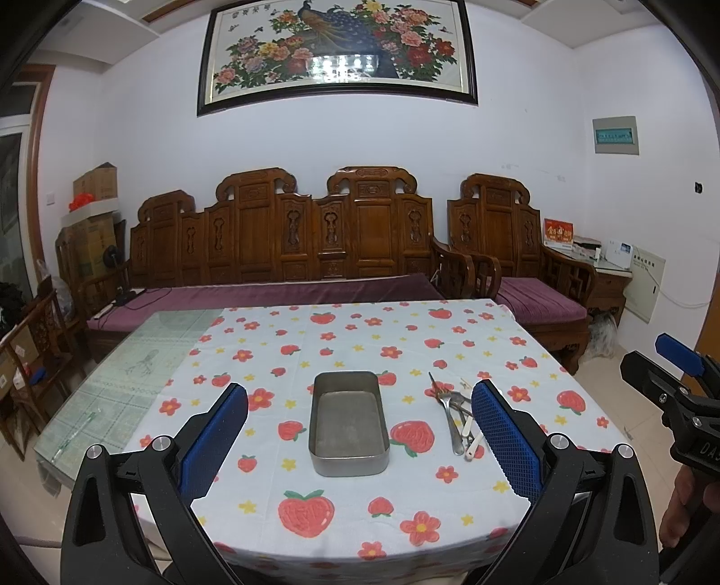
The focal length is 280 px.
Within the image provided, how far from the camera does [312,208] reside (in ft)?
4.94

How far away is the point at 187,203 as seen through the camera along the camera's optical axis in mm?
1458

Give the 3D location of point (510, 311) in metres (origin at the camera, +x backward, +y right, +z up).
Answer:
(-1.087, 0.665, -0.022)

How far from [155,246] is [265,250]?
854 millimetres

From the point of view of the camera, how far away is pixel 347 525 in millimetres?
290

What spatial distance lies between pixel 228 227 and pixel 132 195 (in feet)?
3.10

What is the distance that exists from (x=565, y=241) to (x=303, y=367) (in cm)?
192.3

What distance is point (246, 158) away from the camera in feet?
4.63

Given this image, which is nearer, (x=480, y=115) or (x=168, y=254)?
(x=480, y=115)

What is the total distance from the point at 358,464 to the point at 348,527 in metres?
0.10

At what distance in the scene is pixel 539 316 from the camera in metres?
1.07

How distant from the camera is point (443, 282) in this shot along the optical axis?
134.6 centimetres

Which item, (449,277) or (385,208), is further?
(385,208)

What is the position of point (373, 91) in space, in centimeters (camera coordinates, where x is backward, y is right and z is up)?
(-127.7, 8.5, 127.5)

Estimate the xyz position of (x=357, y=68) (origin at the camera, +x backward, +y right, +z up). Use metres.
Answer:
(-1.207, -0.009, 1.427)

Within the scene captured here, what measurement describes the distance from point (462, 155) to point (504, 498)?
5.652 ft

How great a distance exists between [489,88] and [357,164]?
1083mm

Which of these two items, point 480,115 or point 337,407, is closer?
point 337,407

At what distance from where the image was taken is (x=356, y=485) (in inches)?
13.88

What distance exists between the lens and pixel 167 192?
1.44m

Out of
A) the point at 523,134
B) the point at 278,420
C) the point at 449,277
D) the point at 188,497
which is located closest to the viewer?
the point at 188,497

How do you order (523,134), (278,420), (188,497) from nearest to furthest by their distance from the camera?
(188,497) → (278,420) → (523,134)

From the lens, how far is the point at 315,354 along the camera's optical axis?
2.249ft

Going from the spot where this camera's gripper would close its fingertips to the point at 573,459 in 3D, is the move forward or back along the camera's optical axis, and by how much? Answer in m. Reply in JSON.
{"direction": "back", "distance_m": 0.078}

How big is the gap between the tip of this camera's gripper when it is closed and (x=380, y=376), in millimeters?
491

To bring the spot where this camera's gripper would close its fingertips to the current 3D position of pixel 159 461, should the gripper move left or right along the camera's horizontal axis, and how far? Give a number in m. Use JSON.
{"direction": "left", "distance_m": 0.057}

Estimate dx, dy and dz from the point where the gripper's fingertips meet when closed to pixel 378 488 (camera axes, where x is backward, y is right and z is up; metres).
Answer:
(-0.216, 0.028, -0.236)
